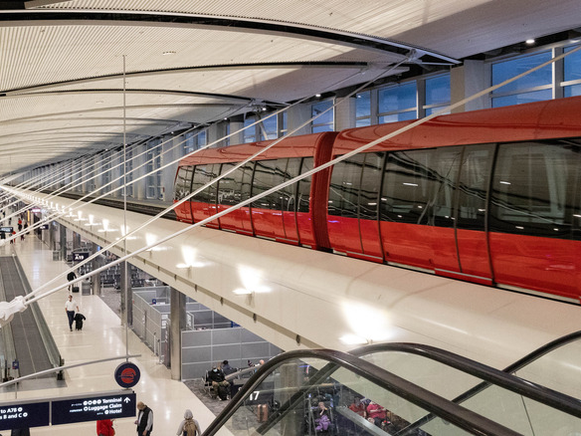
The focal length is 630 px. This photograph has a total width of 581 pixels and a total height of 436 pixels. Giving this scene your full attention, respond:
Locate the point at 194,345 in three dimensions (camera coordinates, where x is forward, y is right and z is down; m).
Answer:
(20.25, -3.09, 4.11)

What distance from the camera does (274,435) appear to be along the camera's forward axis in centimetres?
413

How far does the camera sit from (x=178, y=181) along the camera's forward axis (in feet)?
75.8

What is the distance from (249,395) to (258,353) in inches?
667

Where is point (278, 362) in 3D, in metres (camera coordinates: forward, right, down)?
(3.99, -0.08, 0.91)

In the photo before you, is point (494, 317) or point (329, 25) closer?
point (494, 317)

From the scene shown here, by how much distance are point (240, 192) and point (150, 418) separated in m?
5.96

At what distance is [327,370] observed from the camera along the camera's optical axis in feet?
11.5

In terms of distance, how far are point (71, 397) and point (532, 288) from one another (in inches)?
337

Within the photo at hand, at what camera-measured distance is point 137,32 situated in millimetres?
11355

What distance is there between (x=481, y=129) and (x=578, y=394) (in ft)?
13.5

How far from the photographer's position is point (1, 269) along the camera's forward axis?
143ft

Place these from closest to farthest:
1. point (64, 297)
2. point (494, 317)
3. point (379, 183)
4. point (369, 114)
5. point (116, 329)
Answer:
point (494, 317) → point (379, 183) → point (369, 114) → point (116, 329) → point (64, 297)

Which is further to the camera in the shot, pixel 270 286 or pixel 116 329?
pixel 116 329

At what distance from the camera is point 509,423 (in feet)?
10.5

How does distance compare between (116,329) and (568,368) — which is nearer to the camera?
(568,368)

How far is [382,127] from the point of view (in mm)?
10737

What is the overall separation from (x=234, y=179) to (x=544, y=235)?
10.7 metres

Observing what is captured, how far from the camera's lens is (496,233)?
7930 mm

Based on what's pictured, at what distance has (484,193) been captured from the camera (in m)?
8.18

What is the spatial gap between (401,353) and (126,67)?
488 inches

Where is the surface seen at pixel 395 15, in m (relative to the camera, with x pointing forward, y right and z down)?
(11.46, 1.88, -3.63)

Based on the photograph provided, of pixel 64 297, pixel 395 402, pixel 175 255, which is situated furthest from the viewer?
pixel 64 297
